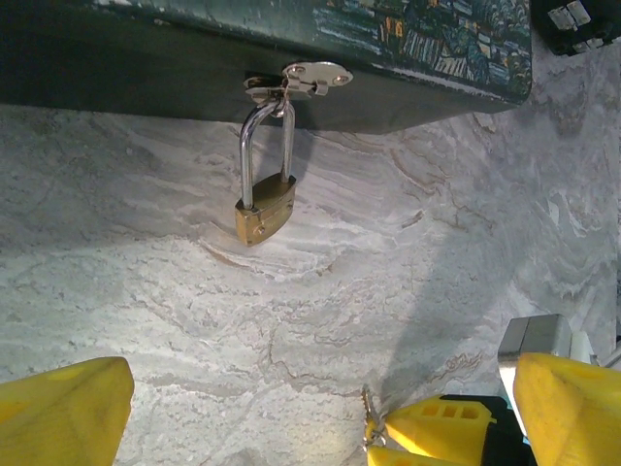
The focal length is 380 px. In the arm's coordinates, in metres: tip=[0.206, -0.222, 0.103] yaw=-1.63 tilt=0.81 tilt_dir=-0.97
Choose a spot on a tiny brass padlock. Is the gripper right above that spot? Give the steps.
Tiny brass padlock: pixel (264, 215)
Going straight down, the gripper lands at: (187, 317)
Gap right in the image ≈ 0.024 m
Gap up in the image ≈ 0.044 m
Image right, in the arm's axes = (cos(yaw), sin(yaw)) = (cos(-1.63), sin(-1.63)) = (-0.059, -0.998)
Image up, in the arm's axes = (-sin(yaw), cos(yaw)) = (0.998, -0.059)
Move = gap right · image right + gap up · image up = 0.024 · (-0.059, -0.998) + 0.044 · (0.998, -0.059) = (0.042, -0.027) m
Goal = tip + move = (0.206, -0.222) + (0.042, -0.027) = (0.248, -0.249) m
Distance to move = √(0.042² + (-0.027)²) = 0.050 m
Lined up (within 0.02 m)? 0.050 ≥ 0.02, so no
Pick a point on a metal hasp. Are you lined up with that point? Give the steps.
Metal hasp: pixel (296, 77)
Going straight down, the gripper lands at: (187, 317)
Gap right in the image ≈ 0.003 m
Gap up in the image ≈ 0.079 m
Image right, in the arm's axes = (cos(yaw), sin(yaw)) = (cos(-1.63), sin(-1.63)) = (-0.059, -0.998)
Image up, in the arm's axes = (-sin(yaw), cos(yaw)) = (0.998, -0.059)
Move = gap right · image right + gap up · image up = 0.003 · (-0.059, -0.998) + 0.079 · (0.998, -0.059) = (0.079, -0.008) m
Goal = tip + move = (0.206, -0.222) + (0.079, -0.008) = (0.285, -0.230) m
Distance to move = √(0.079² + (-0.008)²) = 0.079 m
Lined up (within 0.02 m)? 0.079 ≥ 0.02, so no
